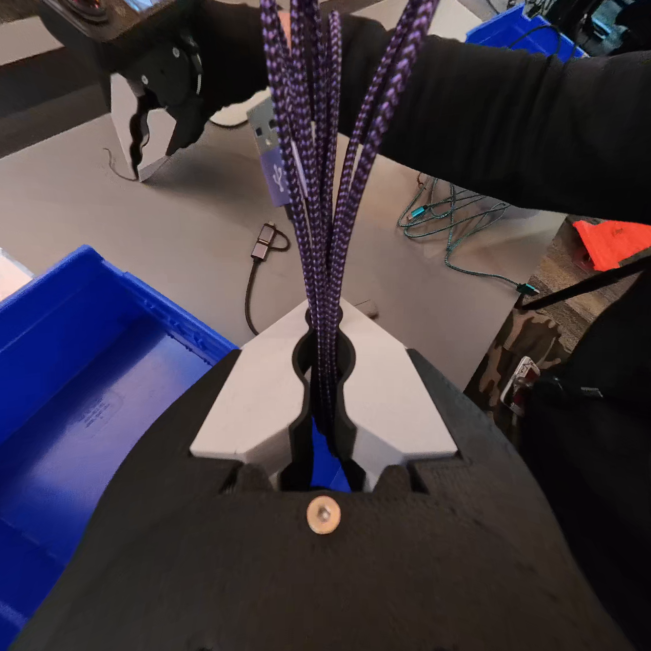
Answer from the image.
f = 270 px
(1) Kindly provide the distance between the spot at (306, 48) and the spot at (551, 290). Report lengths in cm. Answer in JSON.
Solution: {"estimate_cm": 174.1}
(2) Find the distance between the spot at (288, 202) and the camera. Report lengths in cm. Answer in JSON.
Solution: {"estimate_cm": 9.7}
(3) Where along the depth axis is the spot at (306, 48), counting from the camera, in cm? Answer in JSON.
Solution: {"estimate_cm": 15.0}
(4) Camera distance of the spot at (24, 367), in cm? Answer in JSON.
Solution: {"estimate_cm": 20.9}
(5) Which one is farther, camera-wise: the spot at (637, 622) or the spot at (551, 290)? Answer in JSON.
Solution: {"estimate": "spot at (551, 290)"}
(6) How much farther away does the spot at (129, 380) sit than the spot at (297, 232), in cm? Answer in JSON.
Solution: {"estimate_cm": 17.6}
